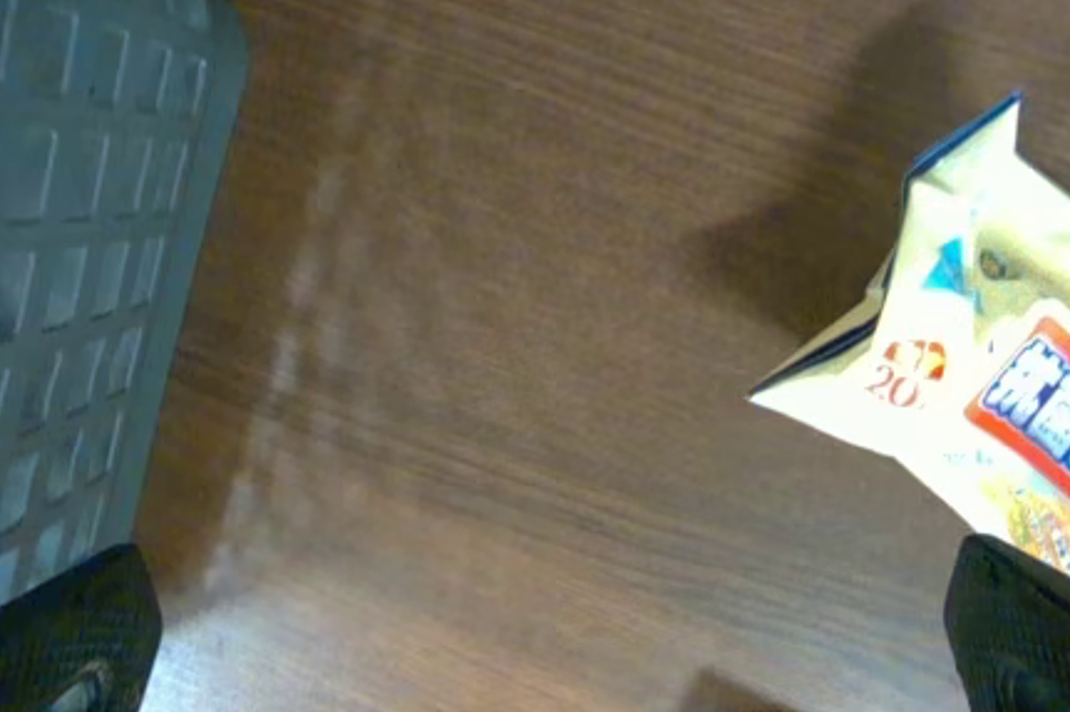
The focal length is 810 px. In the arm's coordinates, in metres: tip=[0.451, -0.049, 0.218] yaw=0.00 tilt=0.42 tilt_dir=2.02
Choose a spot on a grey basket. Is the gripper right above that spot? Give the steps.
Grey basket: pixel (6, 50)
Spot straight below the gripper: (664, 341)
Error right in the image: about -0.159 m
Error up in the image: about 0.085 m
Image right, in the arm's axes = (cos(yaw), sin(yaw)) = (cos(0.00), sin(0.00)) = (1.000, 0.000)
Image up, in the arm's axes = (-sin(yaw), cos(yaw)) = (0.000, 1.000)
Move = error right * image right + error up * image up = -0.159 * (1.000, 0.000) + 0.085 * (0.000, 1.000) = (-0.159, 0.085) m
Goal = tip + move = (0.451, -0.049) + (-0.159, 0.085) = (0.292, 0.036) m
Length of the move = sqrt((-0.159)^2 + 0.085^2) = 0.180 m
Lined up (within 0.02 m)? 0.180 >= 0.02, so no
